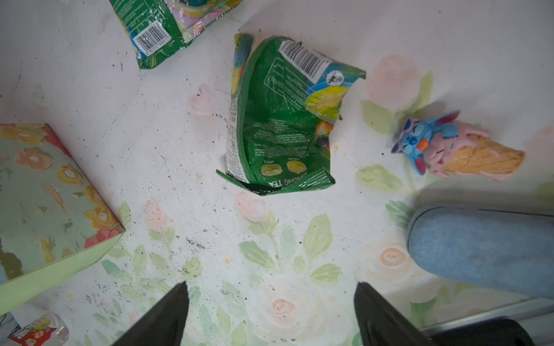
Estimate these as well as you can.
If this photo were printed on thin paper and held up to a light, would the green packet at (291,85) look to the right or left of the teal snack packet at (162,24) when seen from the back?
left
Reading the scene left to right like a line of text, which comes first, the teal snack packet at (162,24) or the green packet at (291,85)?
the teal snack packet
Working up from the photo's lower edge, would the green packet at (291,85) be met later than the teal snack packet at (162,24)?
no
